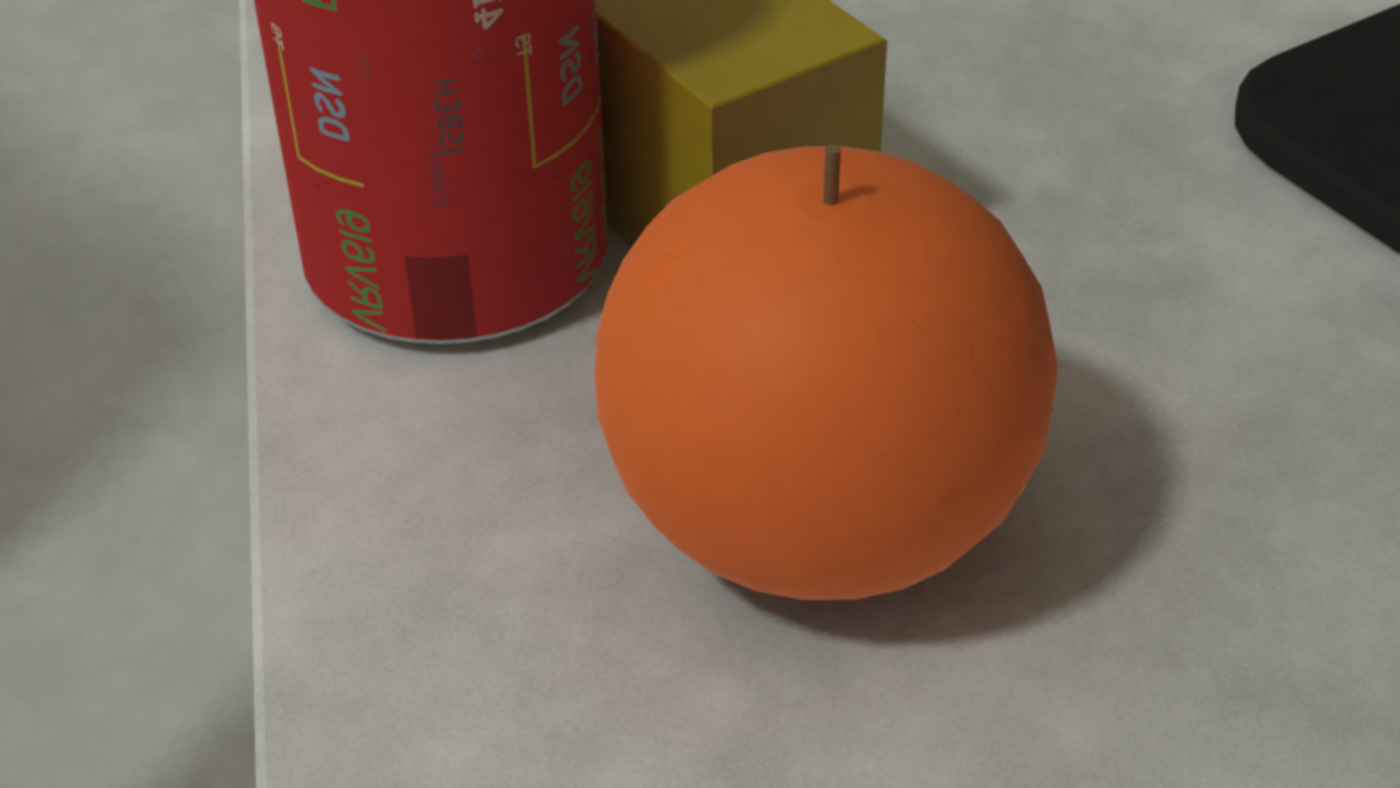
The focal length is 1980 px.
1. The spot at (573, 282) — depth? Round it.
About 41 cm
2. which of the spot at (414, 272) and the spot at (71, 59) does the camera see from farther away
The spot at (71, 59)
3. How far does the spot at (467, 301) lie from the point of view of this shot? Round it.
About 40 cm
4. I want to know how far the spot at (1230, 3) is from the camera. Round it.
About 51 cm
5. Estimate how far the spot at (71, 59) lies from the spot at (573, 282) in the physical scene. Round it.
About 136 cm
6. Compute the norm of the vector from the spot at (467, 301) to the spot at (658, 765). Round it.
About 11 cm
